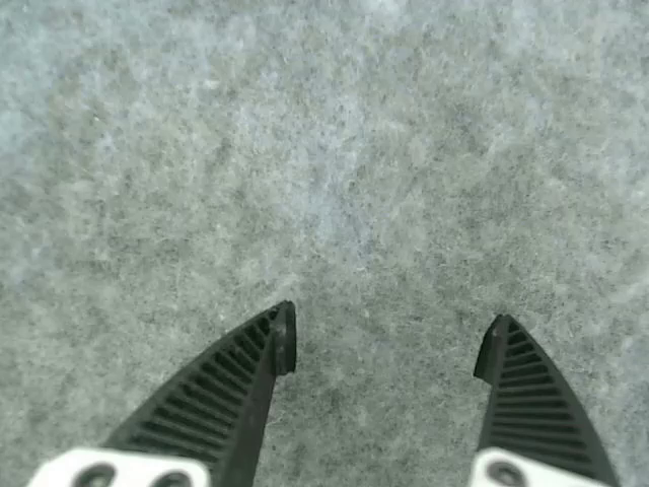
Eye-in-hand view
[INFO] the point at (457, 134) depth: 14.6cm.
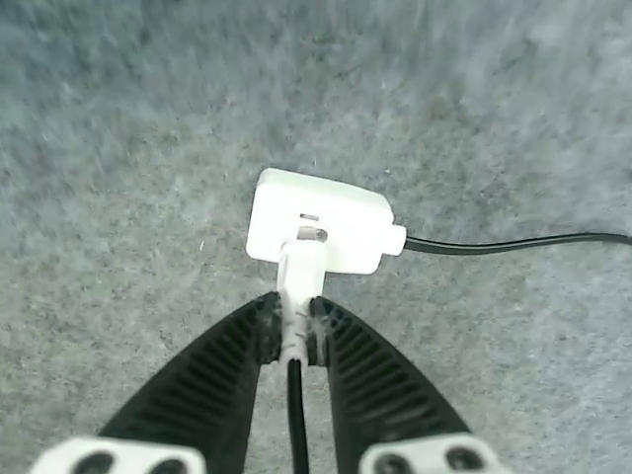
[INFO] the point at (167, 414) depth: 8.4cm.
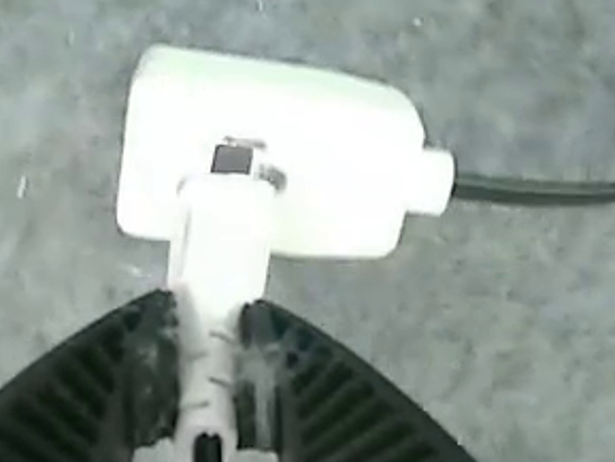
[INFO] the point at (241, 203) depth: 14.1cm.
